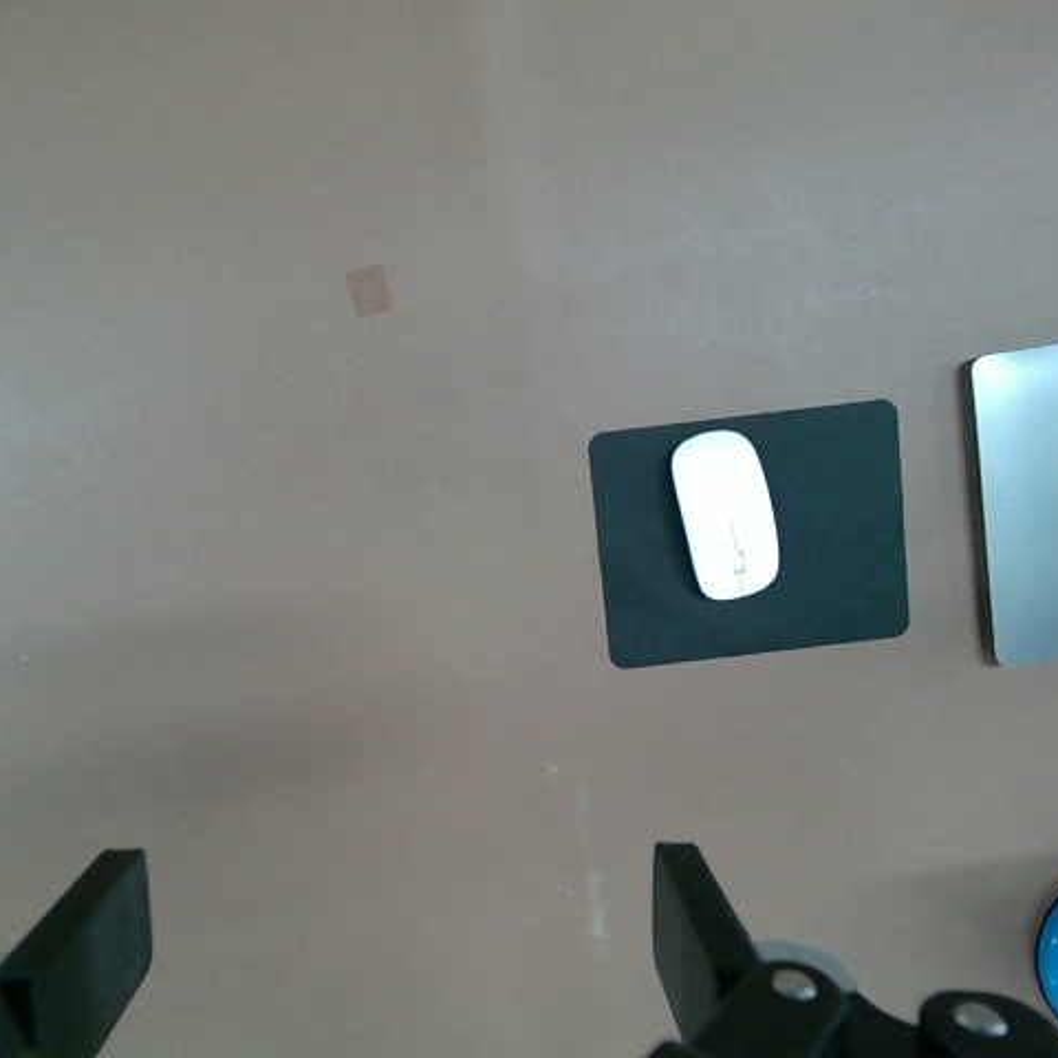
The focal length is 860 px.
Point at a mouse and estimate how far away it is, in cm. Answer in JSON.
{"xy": [719, 474], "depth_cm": 55.7}
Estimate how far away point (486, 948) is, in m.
0.616
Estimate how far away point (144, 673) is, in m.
0.590
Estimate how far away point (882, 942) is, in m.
0.614
